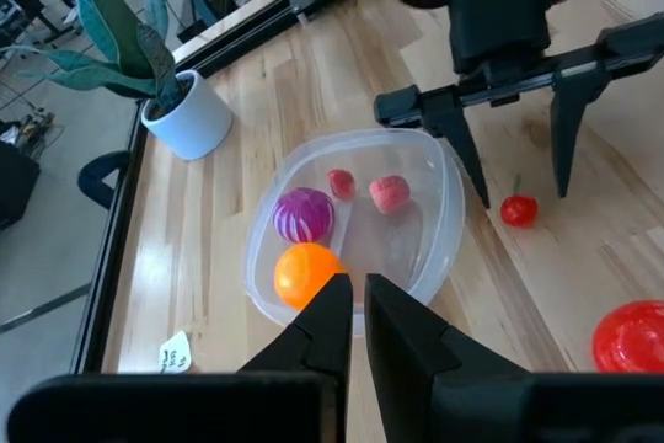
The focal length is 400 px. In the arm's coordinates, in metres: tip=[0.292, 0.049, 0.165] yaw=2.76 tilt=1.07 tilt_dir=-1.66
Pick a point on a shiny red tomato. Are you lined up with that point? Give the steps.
Shiny red tomato: at (657, 337)
Where the gripper would land if lowered straight down: (482, 414)
Error right in the image ≈ 0.090 m
Error up in the image ≈ 0.019 m
Image right, in the arm's axes = (cos(yaw), sin(yaw)) = (cos(2.76), sin(2.76)) = (-0.928, 0.372)
Image up, in the arm's axes = (-sin(yaw), cos(yaw)) = (-0.372, -0.928)
Move = error right * image right + error up * image up = 0.090 * (-0.928, 0.372) + 0.019 * (-0.372, -0.928) = (-0.091, 0.016) m
New position = tip + move = (0.292, 0.049) + (-0.091, 0.016) = (0.201, 0.065) m
Length of the move = sqrt((-0.091)^2 + 0.016^2) = 0.092 m
Lined up (within 0.02 m)? 0.092 >= 0.02, so no
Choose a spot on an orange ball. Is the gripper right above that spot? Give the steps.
Orange ball: at (309, 265)
Where the gripper would land if lowered straight down: (482, 414)
Error right in the image ≈ -0.096 m
Error up in the image ≈ 0.107 m
Image right, in the arm's axes = (cos(yaw), sin(yaw)) = (cos(2.76), sin(2.76)) = (-0.928, 0.372)
Image up, in the arm's axes = (-sin(yaw), cos(yaw)) = (-0.372, -0.928)
Move = error right * image right + error up * image up = -0.096 * (-0.928, 0.372) + 0.107 * (-0.372, -0.928) = (0.049, -0.135) m
New position = tip + move = (0.292, 0.049) + (0.049, -0.135) = (0.341, -0.086) m
Length of the move = sqrt(0.049^2 + (-0.135)^2) = 0.144 m
Lined up (within 0.02 m)? 0.144 >= 0.02, so no
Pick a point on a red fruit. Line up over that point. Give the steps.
Red fruit: at (389, 188)
Where the gripper would land if lowered straight down: (482, 414)
Error right in the image ≈ -0.030 m
Error up in the image ≈ 0.163 m
Image right, in the arm's axes = (cos(yaw), sin(yaw)) = (cos(2.76), sin(2.76)) = (-0.928, 0.372)
Image up, in the arm's axes = (-sin(yaw), cos(yaw)) = (-0.372, -0.928)
Move = error right * image right + error up * image up = -0.030 * (-0.928, 0.372) + 0.163 * (-0.372, -0.928) = (-0.033, -0.162) m
New position = tip + move = (0.292, 0.049) + (-0.033, -0.162) = (0.259, -0.113) m
Length of the move = sqrt((-0.033)^2 + (-0.162)^2) = 0.165 m
Lined up before the move (within 0.02 m)? 0.165 >= 0.02, so no
